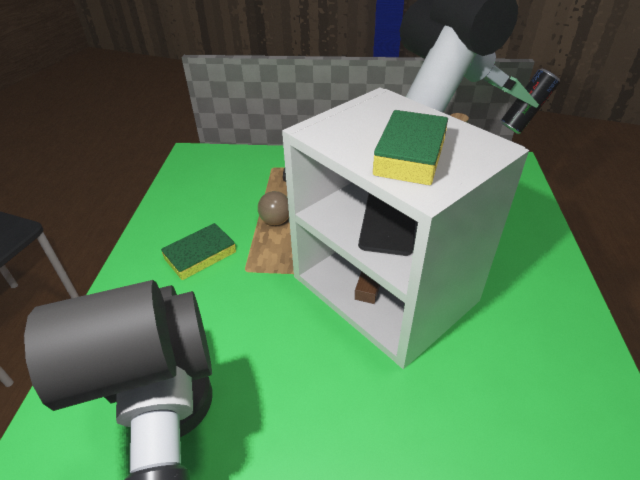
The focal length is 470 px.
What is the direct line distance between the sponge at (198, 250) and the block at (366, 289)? 31 centimetres
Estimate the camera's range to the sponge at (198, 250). 84 centimetres
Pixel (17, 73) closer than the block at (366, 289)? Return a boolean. False
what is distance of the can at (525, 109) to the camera 100 centimetres
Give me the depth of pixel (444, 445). 60 centimetres
